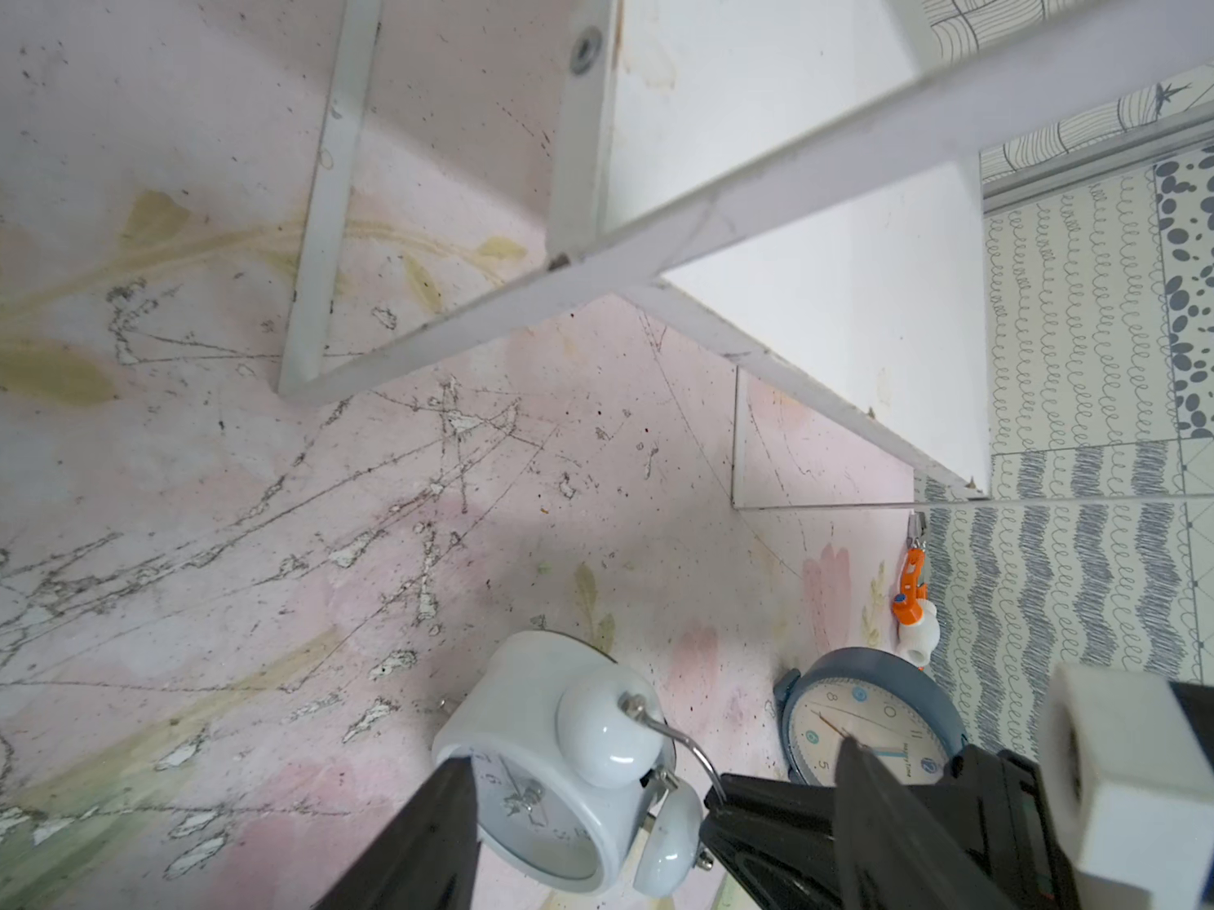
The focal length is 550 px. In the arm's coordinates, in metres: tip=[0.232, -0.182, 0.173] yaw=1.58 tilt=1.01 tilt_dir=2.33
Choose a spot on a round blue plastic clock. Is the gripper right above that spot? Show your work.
Round blue plastic clock: pixel (862, 695)
Going straight down, the gripper lands at: (326, 673)
Gap right in the image ~ 0.322 m
Gap up in the image ~ -0.050 m
Image right, in the arm's axes = (cos(yaw), sin(yaw)) = (cos(1.58), sin(1.58)) = (-0.009, 1.000)
Image up, in the arm's axes = (-sin(yaw), cos(yaw)) = (-1.000, -0.009)
Move = gap right * image right + gap up * image up = 0.322 * (-0.009, 1.000) + (-0.050) * (-1.000, -0.009) = (0.047, 0.322) m
Target = tip + move = (0.232, -0.182) + (0.047, 0.322) = (0.279, 0.140) m
Length of the move = sqrt(0.047**2 + 0.322**2) = 0.325 m
Lined up (within 0.02 m)? 0.325 >= 0.02, so no
